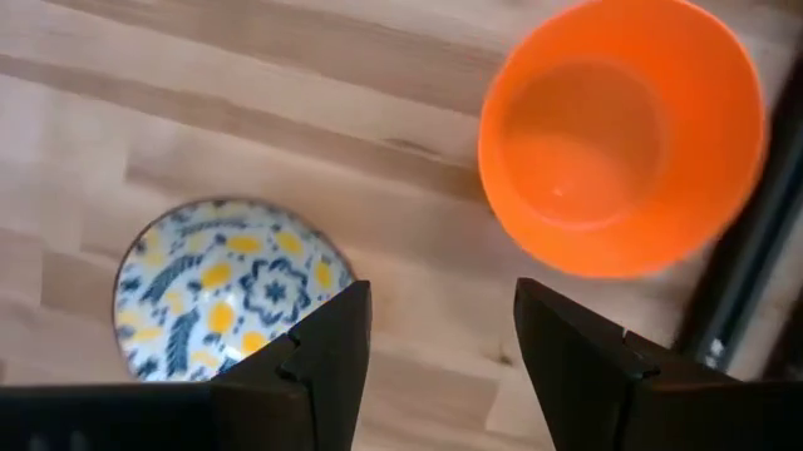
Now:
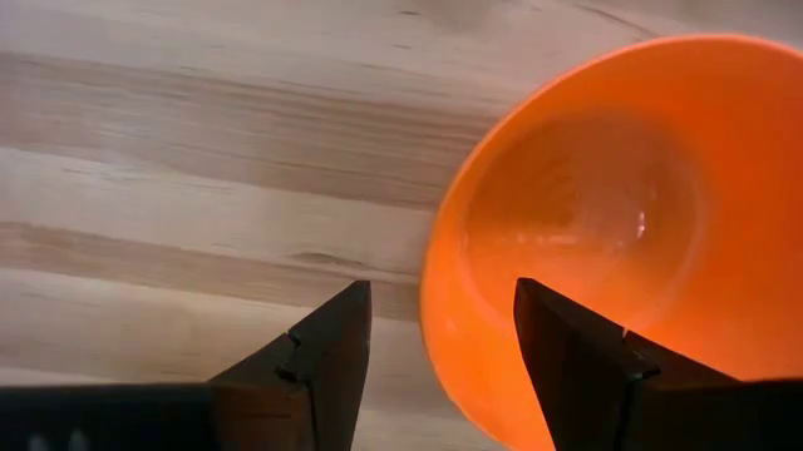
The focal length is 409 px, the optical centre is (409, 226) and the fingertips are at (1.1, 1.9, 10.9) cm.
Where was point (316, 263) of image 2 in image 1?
[405, 147]
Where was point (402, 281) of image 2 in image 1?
[464, 167]
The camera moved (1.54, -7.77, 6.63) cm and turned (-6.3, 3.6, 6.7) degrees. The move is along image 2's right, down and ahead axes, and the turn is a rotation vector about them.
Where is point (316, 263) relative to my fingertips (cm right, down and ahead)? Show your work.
Match in image 1: (405, 147)
Lens distortion: small
With the camera's turn undone = (405, 147) rotated by (6.3, -3.6, -6.7) degrees = (367, 101)
Shift in y = 101 - 263 = -162 px
Pixels from centre = 101 - 226 = -125 px
Depth = (focal length * move down - pixels from centre * move ahead) / shift = (409 * (-7.77) - (-125) * 6.63) / (-162) = (-3177.93 - (-828.75)) / (-162) = -2349.18 / (-162) = 14.5 cm
Right of the camera = (x - centre x) * depth / focal length = (316 - 409) * 14.5 / 409 = -3.3 cm
Down from the camera = (y - centre y) * depth / focal length = (263 - 226) * 14.5 / 409 = 1.3 cm
Offset = (right, down, depth) - fingertips = (-3.3, 1.3, 14.5) - (1.1, 1.9, 10.9) = (-4.4, -0.6, 3.6) cm
Between the fingers? no
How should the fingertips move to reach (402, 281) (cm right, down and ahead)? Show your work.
Match in image 1: (464, 167)
Lens distortion: small
With the camera's turn undone = (464, 167) rotated by (6.3, -3.6, -6.7) degrees = (429, 116)
Shift in y = 116 - 281 = -165 px
Pixels from centre = 116 - 226 = -110 px
Depth = (focal length * move down - pixels from centre * move ahead) / shift = (409 * (-7.77) - (-110) * 6.63) / (-165) = (-3177.93 - (-729.3)) / (-165) = -2448.63 / (-165) = 14.8 cm
Right of the camera = (x - centre x) * depth / focal length = (402 - 409) * 14.8 / 409 = -0.3 cm
Down from the camera = (y - centre y) * depth / focal length = (281 - 226) * 14.8 / 409 = 2.0 cm
Offset = (right, down, depth) - fingertips = (-0.3, 2.0, 14.8) - (1.1, 1.9, 10.9) = (-1.4, 0.1, 3.9) cm
Between the fingers? no
